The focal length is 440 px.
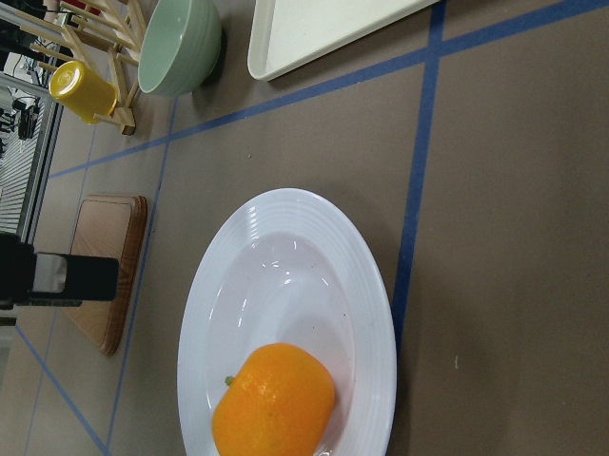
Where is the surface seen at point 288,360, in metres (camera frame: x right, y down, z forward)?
(-0.009, 0.075, 0.246)

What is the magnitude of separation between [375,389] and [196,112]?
1.348 ft

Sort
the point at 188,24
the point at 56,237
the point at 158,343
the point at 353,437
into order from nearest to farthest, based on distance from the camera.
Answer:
the point at 353,437 → the point at 188,24 → the point at 158,343 → the point at 56,237

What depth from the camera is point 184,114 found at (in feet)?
1.805

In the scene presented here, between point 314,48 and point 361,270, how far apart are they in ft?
0.693

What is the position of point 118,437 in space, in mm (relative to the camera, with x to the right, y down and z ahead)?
(-219, 249, 516)

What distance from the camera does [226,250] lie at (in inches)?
13.61

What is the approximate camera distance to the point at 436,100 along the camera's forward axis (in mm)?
259

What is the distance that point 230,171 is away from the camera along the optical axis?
432 millimetres

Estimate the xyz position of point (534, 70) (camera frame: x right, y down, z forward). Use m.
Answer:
(0.114, -0.077, 0.217)

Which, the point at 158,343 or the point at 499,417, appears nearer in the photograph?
the point at 499,417

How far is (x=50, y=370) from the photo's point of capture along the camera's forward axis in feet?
2.619

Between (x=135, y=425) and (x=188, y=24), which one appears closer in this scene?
(x=188, y=24)

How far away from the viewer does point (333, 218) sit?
255 mm

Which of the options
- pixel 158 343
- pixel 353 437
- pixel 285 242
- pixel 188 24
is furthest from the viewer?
pixel 158 343

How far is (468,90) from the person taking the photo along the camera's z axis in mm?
243

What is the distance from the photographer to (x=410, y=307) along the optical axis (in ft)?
0.804

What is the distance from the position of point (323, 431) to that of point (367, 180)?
155 millimetres

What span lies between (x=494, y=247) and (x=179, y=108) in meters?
0.462

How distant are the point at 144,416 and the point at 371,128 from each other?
1.290 feet

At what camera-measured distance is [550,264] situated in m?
0.194

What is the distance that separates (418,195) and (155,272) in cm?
37.1
